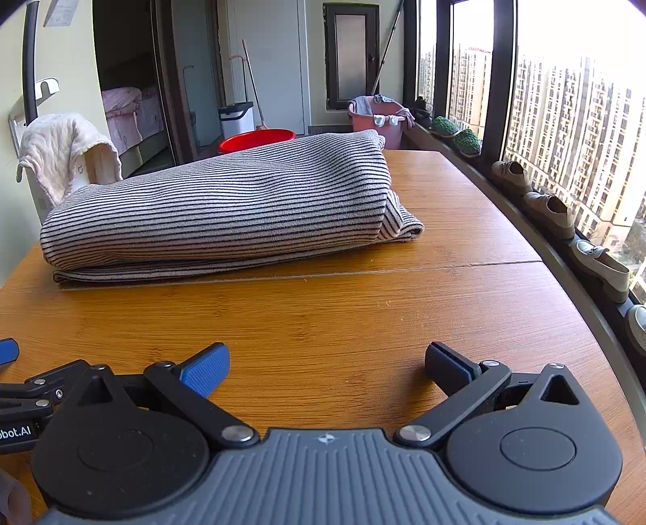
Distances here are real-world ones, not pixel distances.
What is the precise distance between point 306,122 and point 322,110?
173 mm

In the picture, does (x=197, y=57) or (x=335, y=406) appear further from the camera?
(x=197, y=57)

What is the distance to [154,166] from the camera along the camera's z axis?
190.4 centimetres

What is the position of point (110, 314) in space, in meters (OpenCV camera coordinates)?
(-0.159, 0.029, 0.179)

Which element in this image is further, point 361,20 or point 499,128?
point 361,20

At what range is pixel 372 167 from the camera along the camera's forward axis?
19.3 centimetres

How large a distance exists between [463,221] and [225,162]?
0.214m

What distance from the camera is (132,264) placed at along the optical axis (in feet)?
0.678

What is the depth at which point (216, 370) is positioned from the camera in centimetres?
11.7

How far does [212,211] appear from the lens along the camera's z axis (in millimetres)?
184

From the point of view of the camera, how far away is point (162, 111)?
1.311m

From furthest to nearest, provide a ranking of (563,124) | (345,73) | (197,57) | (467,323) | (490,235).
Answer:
(345,73) → (197,57) → (563,124) → (490,235) → (467,323)

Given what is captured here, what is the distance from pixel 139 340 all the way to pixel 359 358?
137 mm

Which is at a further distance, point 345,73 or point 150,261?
point 345,73

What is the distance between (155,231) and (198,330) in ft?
0.244

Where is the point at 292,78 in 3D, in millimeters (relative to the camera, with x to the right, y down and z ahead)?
(-269, -1545, 2012)

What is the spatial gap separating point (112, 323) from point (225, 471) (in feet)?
0.611

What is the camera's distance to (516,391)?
0.252 feet

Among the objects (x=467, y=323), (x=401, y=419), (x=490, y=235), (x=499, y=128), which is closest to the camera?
(x=401, y=419)

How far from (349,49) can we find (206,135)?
1.332 metres

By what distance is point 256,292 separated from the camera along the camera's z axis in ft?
0.640

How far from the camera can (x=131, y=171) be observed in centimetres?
181.1

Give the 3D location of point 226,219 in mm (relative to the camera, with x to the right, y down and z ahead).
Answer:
(-64, -35, 185)
